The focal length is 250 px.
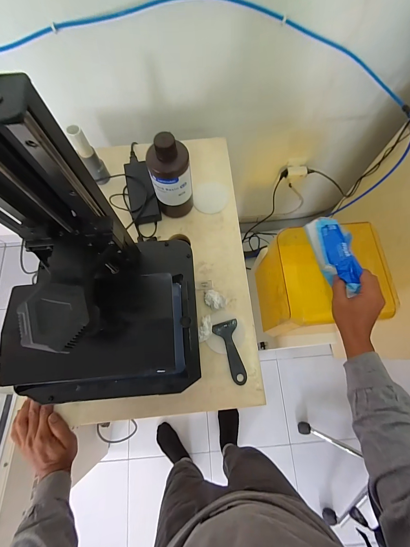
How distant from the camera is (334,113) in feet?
2.874

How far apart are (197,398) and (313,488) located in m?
1.066

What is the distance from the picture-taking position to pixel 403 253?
827 millimetres

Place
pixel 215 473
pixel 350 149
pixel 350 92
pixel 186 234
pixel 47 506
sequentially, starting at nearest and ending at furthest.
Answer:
1. pixel 47 506
2. pixel 186 234
3. pixel 350 92
4. pixel 350 149
5. pixel 215 473

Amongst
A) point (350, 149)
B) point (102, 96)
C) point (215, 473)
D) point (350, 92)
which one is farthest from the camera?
point (215, 473)

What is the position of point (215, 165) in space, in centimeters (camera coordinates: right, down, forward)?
(2.8, -28.9, 67.5)

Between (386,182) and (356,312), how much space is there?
59.7 cm

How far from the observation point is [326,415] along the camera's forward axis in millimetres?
1169

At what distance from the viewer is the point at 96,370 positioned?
0.389 metres

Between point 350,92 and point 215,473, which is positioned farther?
point 215,473

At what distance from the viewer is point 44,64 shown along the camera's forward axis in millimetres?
629

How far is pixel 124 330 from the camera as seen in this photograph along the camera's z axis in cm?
42.2

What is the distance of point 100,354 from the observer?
398 millimetres

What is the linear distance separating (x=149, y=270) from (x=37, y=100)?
0.303m

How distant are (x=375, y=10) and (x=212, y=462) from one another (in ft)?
5.446

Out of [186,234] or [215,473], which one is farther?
[215,473]

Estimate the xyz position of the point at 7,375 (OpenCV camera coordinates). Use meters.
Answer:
(-0.260, 0.134, 0.331)

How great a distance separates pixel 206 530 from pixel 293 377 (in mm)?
1027

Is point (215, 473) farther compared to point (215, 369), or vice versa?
point (215, 473)

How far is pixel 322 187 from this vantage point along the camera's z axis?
48.98 inches

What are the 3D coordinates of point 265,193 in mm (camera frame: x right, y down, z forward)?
(290, -384, 1204)

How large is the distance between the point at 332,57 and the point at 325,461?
5.062 ft

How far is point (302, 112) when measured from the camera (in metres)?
0.875
